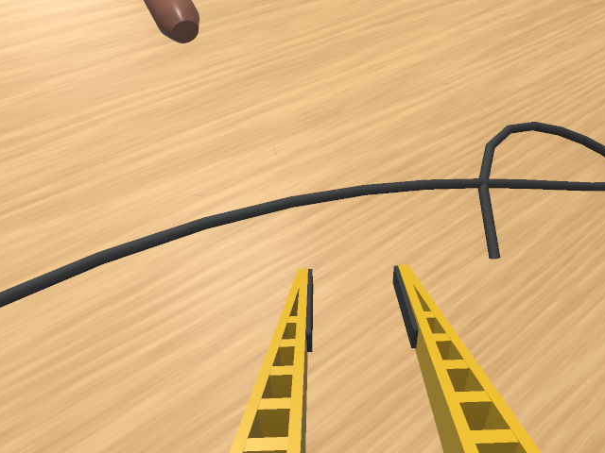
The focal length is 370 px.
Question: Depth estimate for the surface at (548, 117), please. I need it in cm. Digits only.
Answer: 22.0

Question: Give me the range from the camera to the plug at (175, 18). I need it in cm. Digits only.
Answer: 17.5

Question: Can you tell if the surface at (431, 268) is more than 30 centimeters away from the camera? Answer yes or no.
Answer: no

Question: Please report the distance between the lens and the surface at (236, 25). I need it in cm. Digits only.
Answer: 20.1

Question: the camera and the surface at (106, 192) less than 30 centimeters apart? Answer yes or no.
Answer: yes

